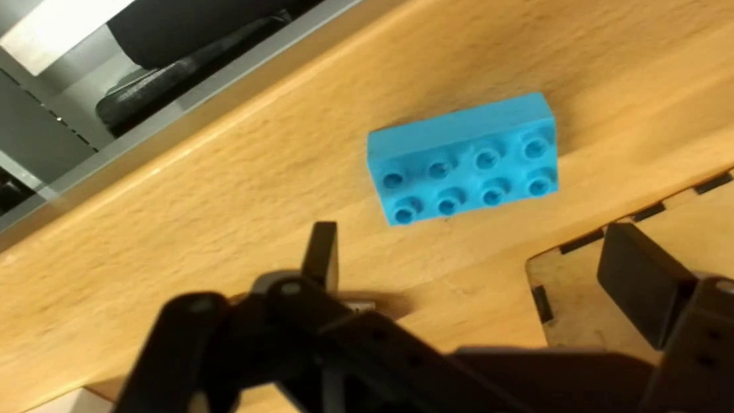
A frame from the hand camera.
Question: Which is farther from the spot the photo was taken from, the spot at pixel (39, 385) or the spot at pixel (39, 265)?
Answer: The spot at pixel (39, 385).

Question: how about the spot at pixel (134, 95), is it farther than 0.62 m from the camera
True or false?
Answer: False.

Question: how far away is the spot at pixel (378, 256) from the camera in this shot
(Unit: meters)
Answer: 0.250 m.

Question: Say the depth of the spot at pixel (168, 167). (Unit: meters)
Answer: 0.215 m.

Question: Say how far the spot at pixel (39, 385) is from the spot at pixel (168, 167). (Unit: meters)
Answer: 0.204 m.

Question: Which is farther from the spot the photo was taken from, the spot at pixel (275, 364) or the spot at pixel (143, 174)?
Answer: The spot at pixel (143, 174).

